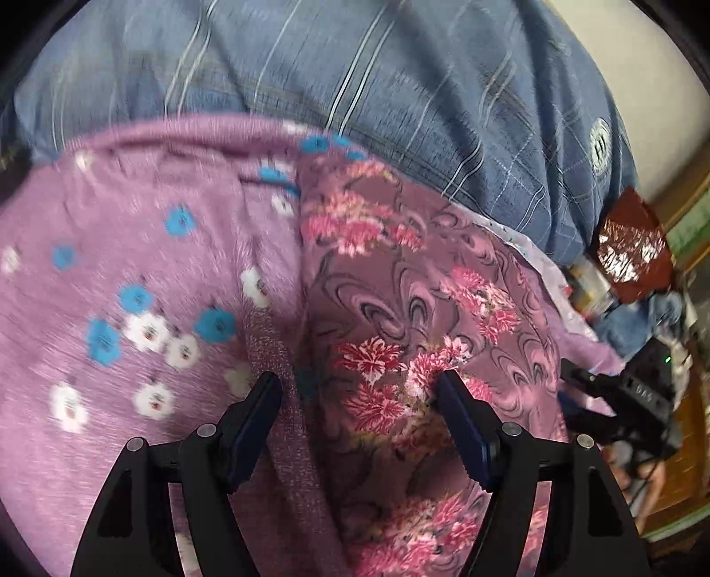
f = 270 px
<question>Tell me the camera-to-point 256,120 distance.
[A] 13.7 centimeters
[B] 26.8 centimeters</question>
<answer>A</answer>
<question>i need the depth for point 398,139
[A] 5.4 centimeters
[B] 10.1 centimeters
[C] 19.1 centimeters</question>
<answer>C</answer>
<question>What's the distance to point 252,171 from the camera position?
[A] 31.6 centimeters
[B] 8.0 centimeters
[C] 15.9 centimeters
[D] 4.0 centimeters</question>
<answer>C</answer>
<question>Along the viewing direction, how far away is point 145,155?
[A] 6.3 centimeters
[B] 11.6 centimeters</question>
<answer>B</answer>
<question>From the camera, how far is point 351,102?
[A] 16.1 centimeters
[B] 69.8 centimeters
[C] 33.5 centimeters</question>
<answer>A</answer>
